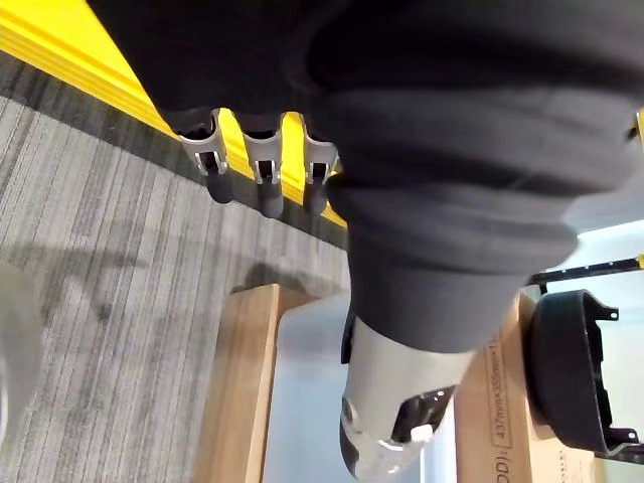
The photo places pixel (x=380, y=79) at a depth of 4.9 cm.
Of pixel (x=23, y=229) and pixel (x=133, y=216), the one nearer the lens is pixel (x=23, y=229).
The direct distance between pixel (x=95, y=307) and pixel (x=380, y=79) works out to 66.2 cm.
